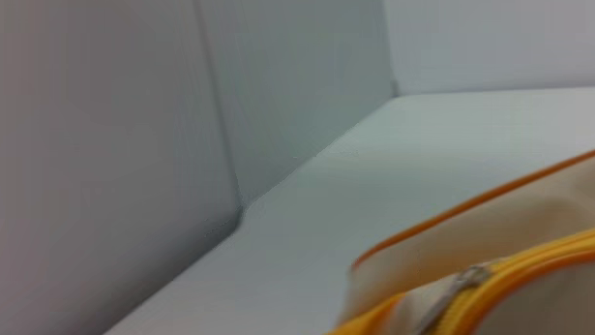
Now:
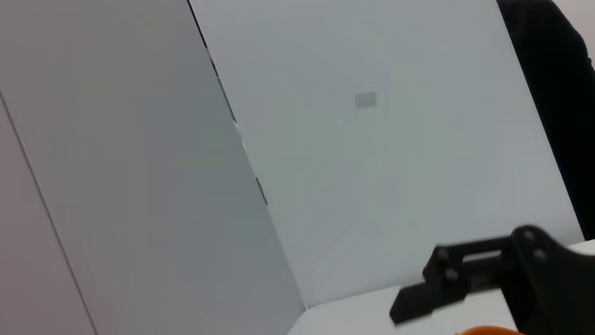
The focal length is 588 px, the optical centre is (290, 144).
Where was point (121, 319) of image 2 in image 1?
[227, 41]
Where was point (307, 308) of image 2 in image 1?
[397, 96]
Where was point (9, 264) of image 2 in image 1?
out of view
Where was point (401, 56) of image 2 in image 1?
out of view
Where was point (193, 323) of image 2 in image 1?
[290, 70]
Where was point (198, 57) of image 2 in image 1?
out of view
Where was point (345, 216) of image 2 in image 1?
[464, 8]
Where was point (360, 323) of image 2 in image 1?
[451, 115]
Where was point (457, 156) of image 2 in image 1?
out of view
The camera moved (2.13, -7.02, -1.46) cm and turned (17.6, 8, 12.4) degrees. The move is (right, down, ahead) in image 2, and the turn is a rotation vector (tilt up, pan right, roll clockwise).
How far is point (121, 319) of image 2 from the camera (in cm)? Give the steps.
Match in image 1: (227, 41)
Lens distortion: small
Without the rotation = (227, 41) rotated by (-17.6, -8, -12.4) degrees = (141, 247)
Parallax in y = 247 - 319 = -72 px
Pixels from centre = 247 - 144 = 103 px
Depth = (focal length · move down - pixels from centre · move ahead) / parallax = (588 · (-7.02) - 103 · (-1.46)) / (-72) = (-4127.76 - (-150.38)) / (-72) = -3977.38 / (-72) = 55.2 cm
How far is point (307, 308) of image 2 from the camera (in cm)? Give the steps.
Match in image 1: (397, 96)
Lens distortion: small
Without the rotation = (397, 96) rotated by (-17.6, -8, -12.4) degrees = (322, 264)
Parallax in y = 264 - 308 = -44 px
Pixels from centre = 264 - 144 = 120 px
Depth = (focal length · move down - pixels from centre · move ahead) / parallax = (588 · (-7.02) - 120 · (-1.46)) / (-44) = (-4127.76 - (-175.2)) / (-44) = -3952.56 / (-44) = 89.8 cm
